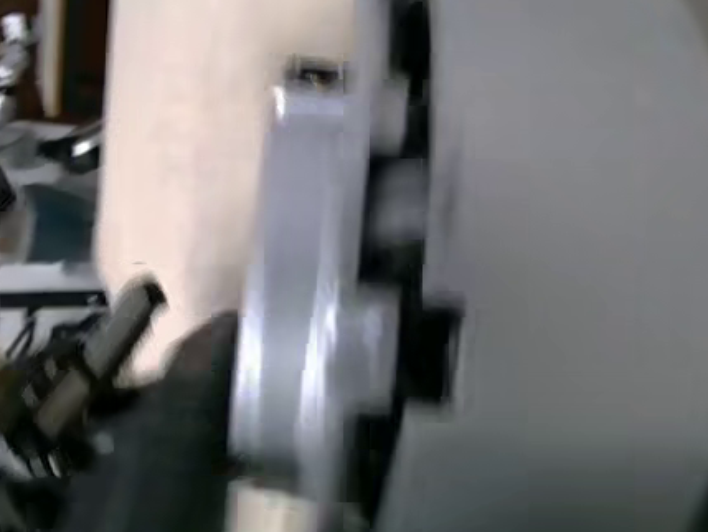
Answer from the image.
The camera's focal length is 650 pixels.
### What's the depth to the surface at (253, 527)?
7.5 centimetres.

### What's the depth of the surface at (487, 63) in this frame?
5.8 centimetres.

### What's the camera depth reading for the surface at (286, 471)?
6.4 centimetres.

### Guess how far the surface at (251, 425) is from the lens.
6.3 centimetres.

### Please report the distance between the lens and the surface at (424, 76).
6.6 centimetres.

### How far away does the surface at (248, 428) sit from the point where this was shot?
6.3 centimetres.

### Let me know the depth of the surface at (263, 209).
6.2 centimetres.

